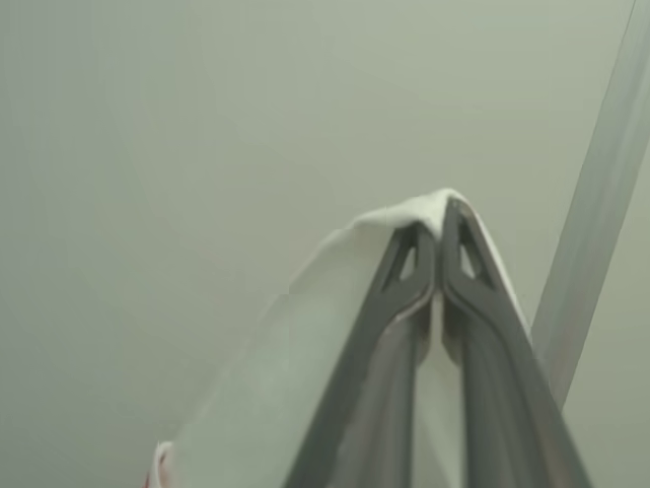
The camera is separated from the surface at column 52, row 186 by 42.7 centimeters.
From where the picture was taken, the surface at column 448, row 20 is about 45.0 centimeters away.
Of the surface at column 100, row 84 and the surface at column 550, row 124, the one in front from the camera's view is the surface at column 100, row 84.
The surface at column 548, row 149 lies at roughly 49.1 centimeters from the camera.
